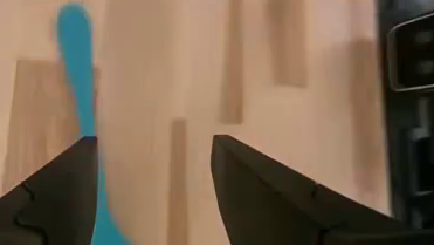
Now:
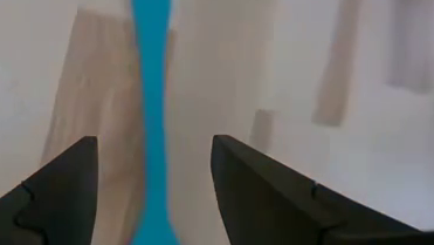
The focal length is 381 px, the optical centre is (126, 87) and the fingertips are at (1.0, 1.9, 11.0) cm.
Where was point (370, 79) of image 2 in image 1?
[259, 82]
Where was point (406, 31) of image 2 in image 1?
[282, 40]
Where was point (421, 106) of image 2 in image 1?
[303, 99]
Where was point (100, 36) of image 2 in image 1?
[38, 78]
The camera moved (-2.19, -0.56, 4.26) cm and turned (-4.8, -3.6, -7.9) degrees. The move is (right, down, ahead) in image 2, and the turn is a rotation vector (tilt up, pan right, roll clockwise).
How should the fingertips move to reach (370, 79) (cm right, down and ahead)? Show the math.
Match in image 1: (259, 82)
Lens distortion: small
Corrected for the turn = (259, 82) rotated by (4.8, 3.6, 7.9) degrees = (288, 70)
Parallax in x = 288 - 370 = -82 px
Pixels from centre = 288 - 126 = 162 px
Depth = (focal length * move right - pixels from centre * move ahead) / parallax = (381 * (-2.19) - 162 * 4.26) / (-82) = (-834.39 - 690.12) / (-82) = -1524.51 / (-82) = 18.6 cm
Right of the camera ≈ 12.1 cm
Down from the camera ≈ -0.4 cm
From the fingertips = (right, down, depth) - fingertips = (12.1, -0.4, 18.6) - (1.0, 1.9, 11.0) = (11.1, -2.3, 7.6) cm
Between the fingers? no
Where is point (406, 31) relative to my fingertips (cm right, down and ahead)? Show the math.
Match in image 1: (282, 40)
Lens distortion: small
Corrected for the turn = (282, 40) rotated by (4.8, 3.6, 7.9) degrees = (320, 30)
Parallax in x = 320 - 406 = -86 px
Pixels from centre = 320 - 126 = 194 px
Depth = (focal length * move right - pixels from centre * move ahead) / parallax = (381 * (-2.19) - 194 * 4.26) / (-86) = (-834.39 - 826.44) / (-86) = -1660.83 / (-86) = 19.3 cm
Right of the camera ≈ 14.4 cm
Down from the camera ≈ -2.9 cm
From the fingertips = (right, down, depth) - fingertips = (14.4, -2.9, 19.3) - (1.0, 1.9, 11.0) = (13.4, -4.8, 8.3) cm
Between the fingers? no
